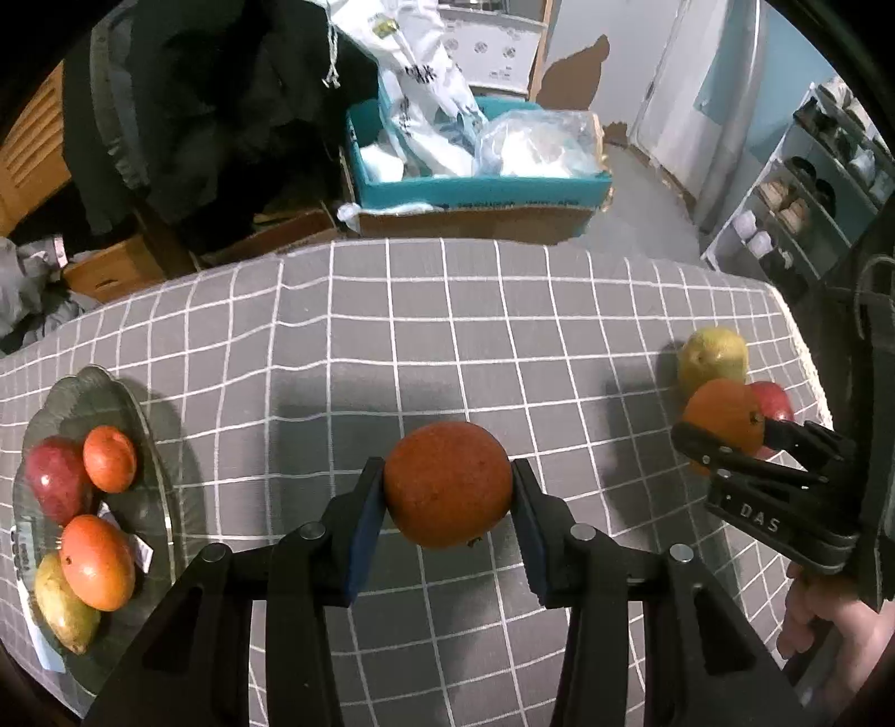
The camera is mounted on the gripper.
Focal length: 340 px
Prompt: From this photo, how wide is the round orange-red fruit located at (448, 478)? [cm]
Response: 3.9cm

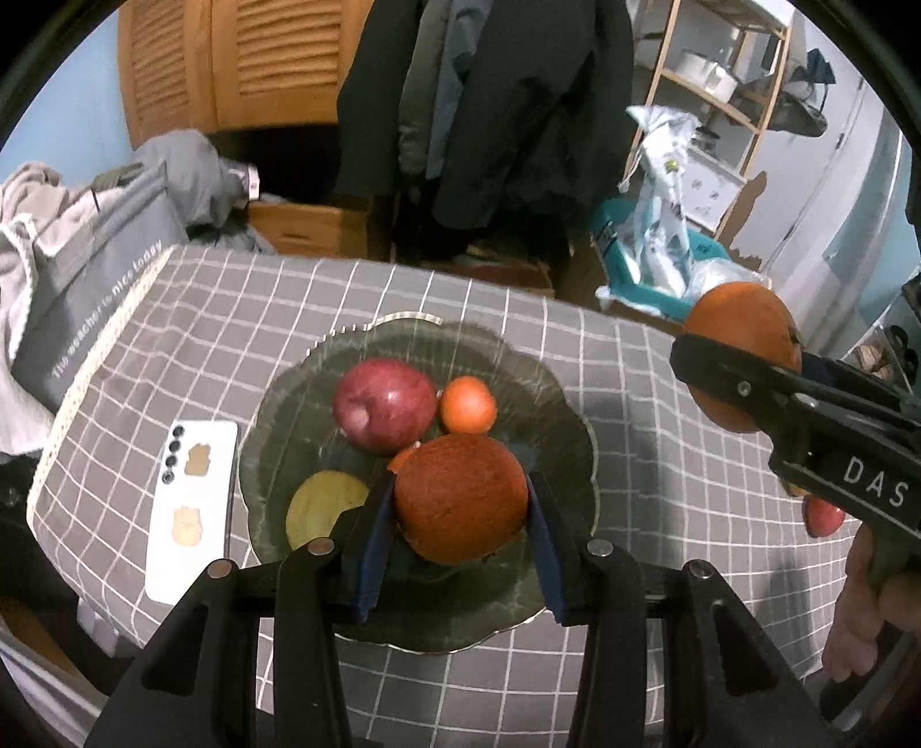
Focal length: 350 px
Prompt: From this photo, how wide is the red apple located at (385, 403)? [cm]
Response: 6.7cm

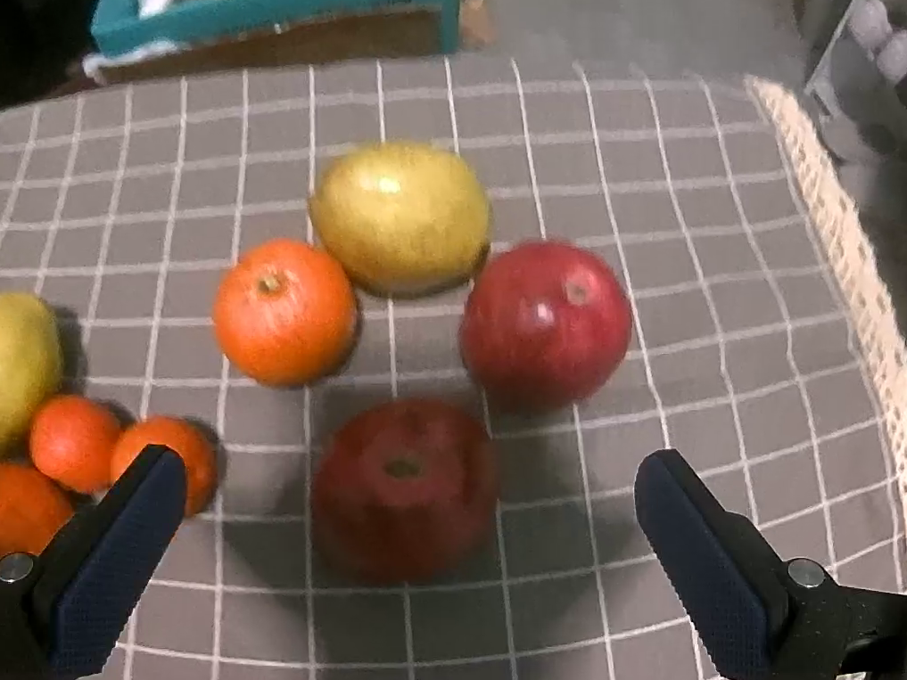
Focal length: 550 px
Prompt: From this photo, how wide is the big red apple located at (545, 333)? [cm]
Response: 7.0cm

